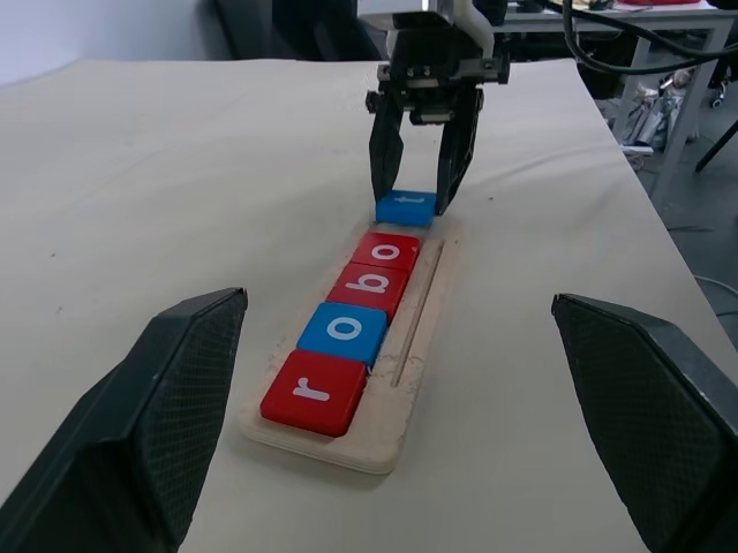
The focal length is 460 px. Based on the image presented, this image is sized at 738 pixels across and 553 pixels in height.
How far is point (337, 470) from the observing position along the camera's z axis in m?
0.139

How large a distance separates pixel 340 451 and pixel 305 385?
0.084ft

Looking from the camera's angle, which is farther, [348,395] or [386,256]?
[386,256]

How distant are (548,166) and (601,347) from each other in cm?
26.8

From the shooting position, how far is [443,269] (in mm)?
216

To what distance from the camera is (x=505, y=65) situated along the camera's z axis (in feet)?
0.783

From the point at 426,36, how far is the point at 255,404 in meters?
0.201

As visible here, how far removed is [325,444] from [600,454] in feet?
0.263

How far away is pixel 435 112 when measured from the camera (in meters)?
0.260

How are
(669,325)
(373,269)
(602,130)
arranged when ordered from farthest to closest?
1. (602,130)
2. (373,269)
3. (669,325)

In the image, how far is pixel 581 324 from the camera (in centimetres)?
9.0

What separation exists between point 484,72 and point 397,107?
5.4 cm

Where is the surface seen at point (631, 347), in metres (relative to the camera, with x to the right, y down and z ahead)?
(0.042, 0.011, 0.072)

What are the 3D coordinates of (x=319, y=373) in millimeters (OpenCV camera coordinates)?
(-16, 32, 156)

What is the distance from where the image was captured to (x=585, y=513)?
0.114 meters

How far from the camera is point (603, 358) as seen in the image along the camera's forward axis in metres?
0.081

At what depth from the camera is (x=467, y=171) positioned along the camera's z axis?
30.4cm

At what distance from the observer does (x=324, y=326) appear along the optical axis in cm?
17.6

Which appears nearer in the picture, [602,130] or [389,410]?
[389,410]

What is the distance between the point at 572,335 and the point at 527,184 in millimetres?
221

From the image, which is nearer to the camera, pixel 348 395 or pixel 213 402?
pixel 213 402

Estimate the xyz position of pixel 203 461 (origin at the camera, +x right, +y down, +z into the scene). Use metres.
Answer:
(-0.028, 0.031, 0.077)

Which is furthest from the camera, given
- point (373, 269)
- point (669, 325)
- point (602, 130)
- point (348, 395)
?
point (602, 130)
